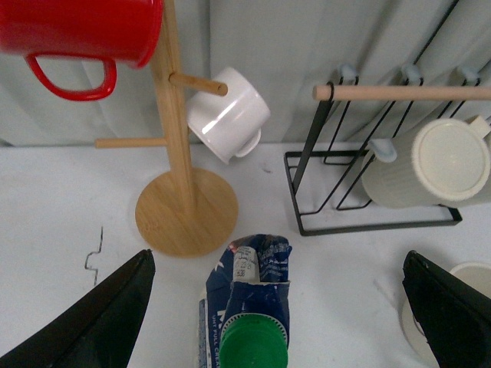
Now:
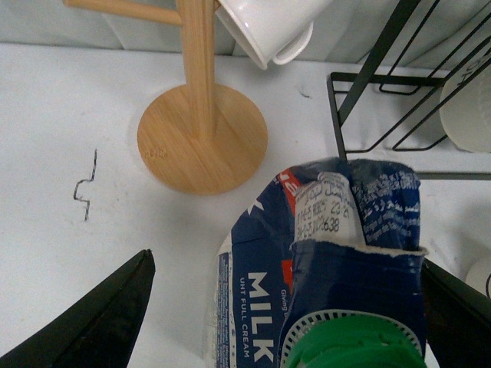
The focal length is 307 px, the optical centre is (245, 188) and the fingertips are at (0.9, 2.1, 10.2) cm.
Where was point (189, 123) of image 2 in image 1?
[176, 201]
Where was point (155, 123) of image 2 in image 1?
[149, 203]
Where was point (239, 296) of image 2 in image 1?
[212, 328]
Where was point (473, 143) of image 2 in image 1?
[387, 203]
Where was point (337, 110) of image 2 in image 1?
[291, 181]
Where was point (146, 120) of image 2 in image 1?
[142, 201]
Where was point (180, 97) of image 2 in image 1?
[168, 181]
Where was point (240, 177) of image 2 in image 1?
[217, 241]
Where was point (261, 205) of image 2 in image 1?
[222, 264]
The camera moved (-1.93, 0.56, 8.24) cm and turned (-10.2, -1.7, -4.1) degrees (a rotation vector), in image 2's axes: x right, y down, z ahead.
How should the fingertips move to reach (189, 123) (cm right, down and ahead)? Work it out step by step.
Same point in image 1: (176, 201)
Lens distortion: small
With the camera's turn undone = (176, 201) rotated by (10.2, 1.7, 4.1) degrees = (186, 142)
Shift in y = 142 - 123 = 19 px
Pixels from centre = 142 - 188 = -46 px
Depth = (focal length · move down - pixels from centre · move ahead) / shift = (307 · 0.56 - (-46) · 8.24) / 19 = (171.92 - (-379.04)) / 19 = 550.96 / 19 = 29.0 cm
Right of the camera = (x - centre x) · depth / focal length = (189 - 245) · 29.0 / 307 = -5.3 cm
Down from the camera = (y - centre y) · depth / focal length = (123 - 188) · 29.0 / 307 = -6.1 cm
Offset = (right, down, depth) - fingertips = (-5.3, -6.1, 29.0) - (0.9, 2.1, 10.2) = (-6.2, -8.2, 18.8) cm
Between the fingers? no
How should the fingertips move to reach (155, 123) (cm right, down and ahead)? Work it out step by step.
Same point in image 1: (149, 203)
Lens distortion: small
With the camera's turn undone = (149, 203) rotated by (10.2, 1.7, 4.1) degrees = (159, 142)
Shift in y = 142 - 123 = 19 px
Pixels from centre = 142 - 188 = -46 px
Depth = (focal length · move down - pixels from centre · move ahead) / shift = (307 · 0.56 - (-46) · 8.24) / 19 = (171.92 - (-379.04)) / 19 = 550.96 / 19 = 29.0 cm
Right of the camera = (x - centre x) · depth / focal length = (155 - 245) · 29.0 / 307 = -8.5 cm
Down from the camera = (y - centre y) · depth / focal length = (123 - 188) · 29.0 / 307 = -6.1 cm
Offset = (right, down, depth) - fingertips = (-8.5, -6.1, 29.0) - (0.9, 2.1, 10.2) = (-9.4, -8.2, 18.8) cm
Between the fingers? no
